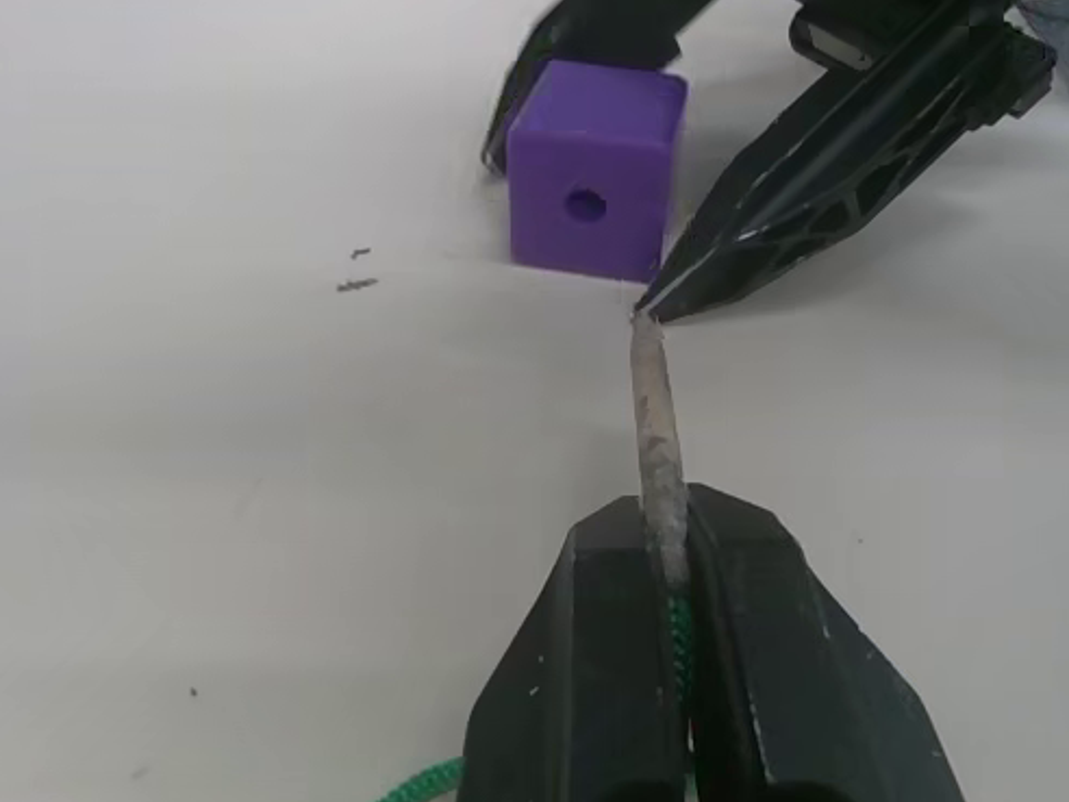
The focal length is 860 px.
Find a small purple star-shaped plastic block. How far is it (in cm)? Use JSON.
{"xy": [594, 133], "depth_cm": 14.8}
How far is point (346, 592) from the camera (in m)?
0.116
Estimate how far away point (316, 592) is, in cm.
11.6
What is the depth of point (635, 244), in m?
0.160
